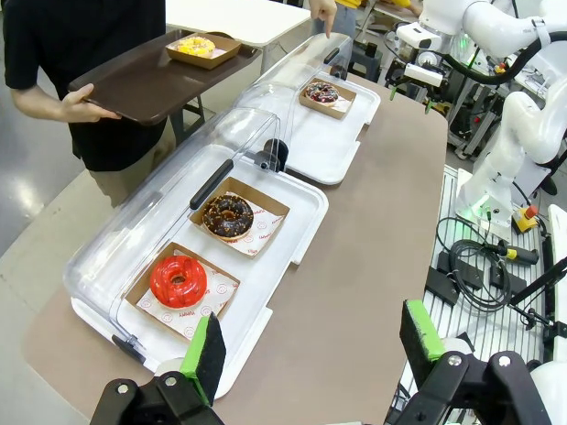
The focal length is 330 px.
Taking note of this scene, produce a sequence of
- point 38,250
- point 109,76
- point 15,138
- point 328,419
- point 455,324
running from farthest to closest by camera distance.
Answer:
1. point 15,138
2. point 38,250
3. point 455,324
4. point 109,76
5. point 328,419

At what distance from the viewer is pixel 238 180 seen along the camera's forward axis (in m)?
0.65

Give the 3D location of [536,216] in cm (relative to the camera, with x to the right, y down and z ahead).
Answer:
(87.8, 1.0, 91.4)

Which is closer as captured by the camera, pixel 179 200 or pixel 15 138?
pixel 179 200

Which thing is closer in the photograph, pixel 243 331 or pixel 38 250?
pixel 243 331

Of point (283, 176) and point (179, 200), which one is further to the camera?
point (283, 176)

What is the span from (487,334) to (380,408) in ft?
1.49

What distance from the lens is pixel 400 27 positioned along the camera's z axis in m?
0.58

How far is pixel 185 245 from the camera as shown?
563 millimetres

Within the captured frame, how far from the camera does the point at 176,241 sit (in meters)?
0.56

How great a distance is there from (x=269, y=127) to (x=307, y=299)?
320mm

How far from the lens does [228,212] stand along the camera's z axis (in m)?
0.61

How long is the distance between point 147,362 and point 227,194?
0.34m

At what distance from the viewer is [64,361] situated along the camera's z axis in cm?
41.8

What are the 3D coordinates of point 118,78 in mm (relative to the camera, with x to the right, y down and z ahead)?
(-327, -268, 566)

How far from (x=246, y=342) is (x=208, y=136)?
0.34m

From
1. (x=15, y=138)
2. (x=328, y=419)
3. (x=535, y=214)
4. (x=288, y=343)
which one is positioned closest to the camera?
(x=328, y=419)

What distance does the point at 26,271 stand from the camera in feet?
4.33

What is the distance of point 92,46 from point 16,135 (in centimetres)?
200.0

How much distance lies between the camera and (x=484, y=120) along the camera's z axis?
216.3 centimetres

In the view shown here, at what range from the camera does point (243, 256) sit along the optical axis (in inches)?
22.63

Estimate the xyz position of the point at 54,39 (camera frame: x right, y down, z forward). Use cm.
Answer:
(-43.2, -32.9, 45.7)

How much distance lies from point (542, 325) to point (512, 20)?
33.44 inches
